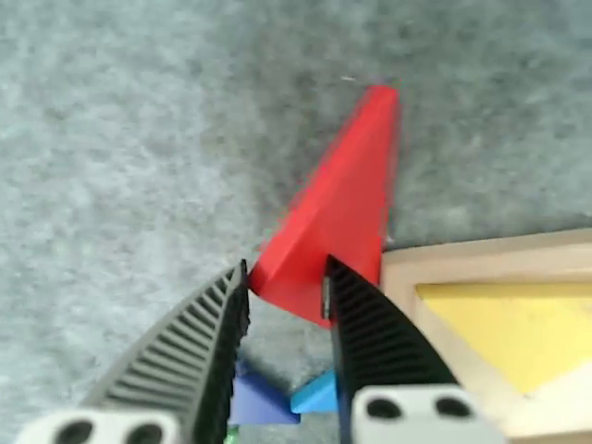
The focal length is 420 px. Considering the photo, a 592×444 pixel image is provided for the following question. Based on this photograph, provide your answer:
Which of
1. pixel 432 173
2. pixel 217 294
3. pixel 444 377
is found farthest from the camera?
pixel 432 173

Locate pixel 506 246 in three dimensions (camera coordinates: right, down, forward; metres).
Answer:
(0.072, 0.008, 0.144)

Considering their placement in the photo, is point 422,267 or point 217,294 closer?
point 217,294

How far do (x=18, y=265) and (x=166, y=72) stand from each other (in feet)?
0.28

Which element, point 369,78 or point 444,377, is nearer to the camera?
point 444,377

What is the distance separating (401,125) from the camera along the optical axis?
125 millimetres

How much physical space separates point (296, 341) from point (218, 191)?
0.230 ft

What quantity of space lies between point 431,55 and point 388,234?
0.06 metres

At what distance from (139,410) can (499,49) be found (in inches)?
4.86

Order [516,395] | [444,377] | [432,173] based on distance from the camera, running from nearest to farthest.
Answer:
[444,377], [432,173], [516,395]

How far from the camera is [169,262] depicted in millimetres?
144

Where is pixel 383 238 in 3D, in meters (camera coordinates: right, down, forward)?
(0.031, 0.005, 0.144)

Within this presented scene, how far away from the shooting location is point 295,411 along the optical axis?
182mm

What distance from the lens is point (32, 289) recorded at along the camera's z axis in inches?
5.78

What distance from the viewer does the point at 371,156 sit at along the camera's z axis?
0.12 meters

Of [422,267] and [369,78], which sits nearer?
[369,78]

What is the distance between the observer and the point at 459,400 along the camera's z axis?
0.07 metres

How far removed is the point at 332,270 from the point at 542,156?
0.246 feet

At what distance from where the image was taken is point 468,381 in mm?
175

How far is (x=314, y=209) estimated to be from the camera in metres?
0.12

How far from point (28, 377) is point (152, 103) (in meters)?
0.13

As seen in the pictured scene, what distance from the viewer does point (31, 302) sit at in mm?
149

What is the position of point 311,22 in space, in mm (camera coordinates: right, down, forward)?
(4, -53, 110)
